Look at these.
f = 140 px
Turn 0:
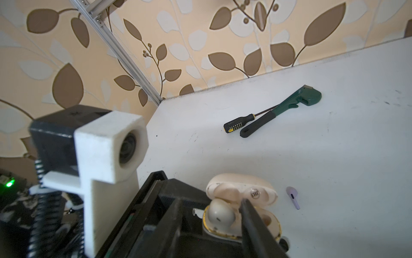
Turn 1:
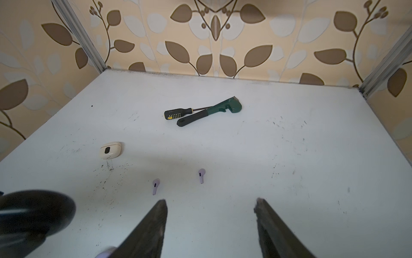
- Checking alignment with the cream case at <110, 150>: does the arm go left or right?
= left
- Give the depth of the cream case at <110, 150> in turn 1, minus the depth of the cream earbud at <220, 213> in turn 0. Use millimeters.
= 301
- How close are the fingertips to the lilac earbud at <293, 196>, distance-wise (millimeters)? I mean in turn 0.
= 232
